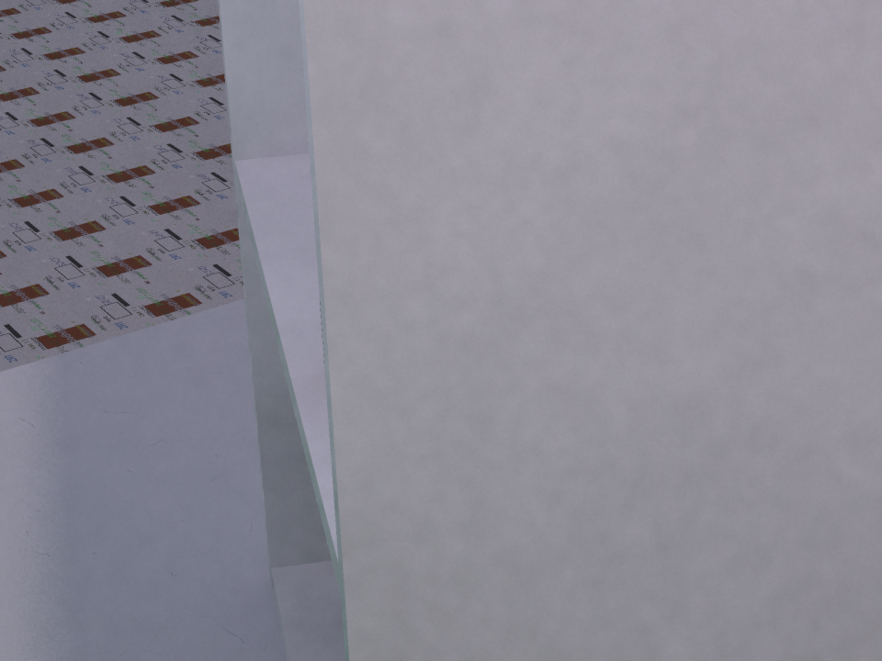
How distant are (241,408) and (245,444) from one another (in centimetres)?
5.9

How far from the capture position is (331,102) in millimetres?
667

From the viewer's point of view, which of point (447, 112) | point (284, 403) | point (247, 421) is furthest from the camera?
point (247, 421)

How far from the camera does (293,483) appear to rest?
1.274 metres

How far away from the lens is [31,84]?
4.466m

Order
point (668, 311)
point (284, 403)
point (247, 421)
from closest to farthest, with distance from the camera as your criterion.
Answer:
1. point (668, 311)
2. point (284, 403)
3. point (247, 421)

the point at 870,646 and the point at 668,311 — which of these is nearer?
the point at 668,311

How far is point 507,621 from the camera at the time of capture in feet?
2.553

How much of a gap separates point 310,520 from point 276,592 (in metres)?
0.052

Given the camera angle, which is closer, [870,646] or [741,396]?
[741,396]

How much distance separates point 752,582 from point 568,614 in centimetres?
7.8

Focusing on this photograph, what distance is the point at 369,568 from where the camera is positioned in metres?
0.755

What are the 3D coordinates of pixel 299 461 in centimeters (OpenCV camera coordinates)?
(-9.2, 8.5, 126.7)

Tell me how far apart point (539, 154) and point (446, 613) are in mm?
195

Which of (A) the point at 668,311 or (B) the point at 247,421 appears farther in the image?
(B) the point at 247,421

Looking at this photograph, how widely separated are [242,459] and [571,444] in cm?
74.3

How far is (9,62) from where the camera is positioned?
4.612 m

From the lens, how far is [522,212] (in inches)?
27.53

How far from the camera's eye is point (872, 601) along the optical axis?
0.809 meters

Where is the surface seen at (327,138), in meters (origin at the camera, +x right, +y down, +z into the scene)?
(-0.039, -0.067, 0.673)

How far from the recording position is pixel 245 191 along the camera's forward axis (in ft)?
3.687

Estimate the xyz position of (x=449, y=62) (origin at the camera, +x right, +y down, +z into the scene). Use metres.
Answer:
(0.003, -0.092, 0.669)

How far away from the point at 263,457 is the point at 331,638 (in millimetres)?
126
